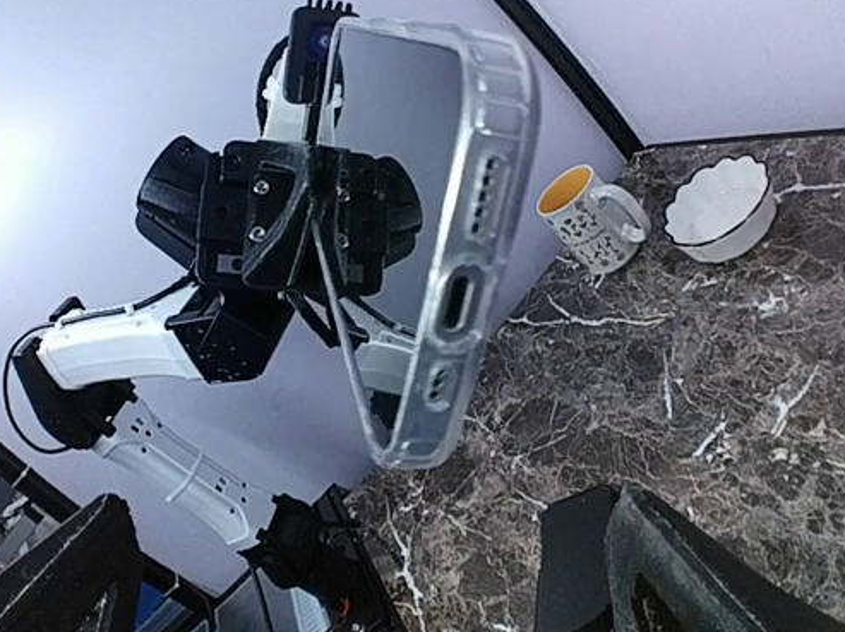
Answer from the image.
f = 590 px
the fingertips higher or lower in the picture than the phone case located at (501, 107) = lower
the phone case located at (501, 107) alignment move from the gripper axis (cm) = 1.6 to the right, then 7.1 up
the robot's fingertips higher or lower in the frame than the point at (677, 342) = lower
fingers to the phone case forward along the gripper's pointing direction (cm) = 1.1
